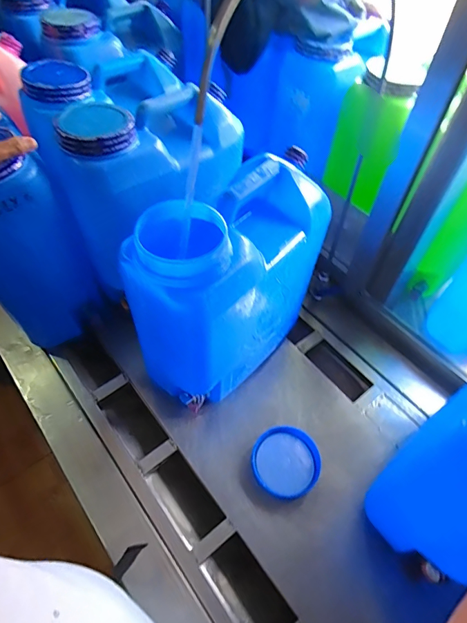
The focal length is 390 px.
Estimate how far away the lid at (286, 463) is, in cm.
71.3
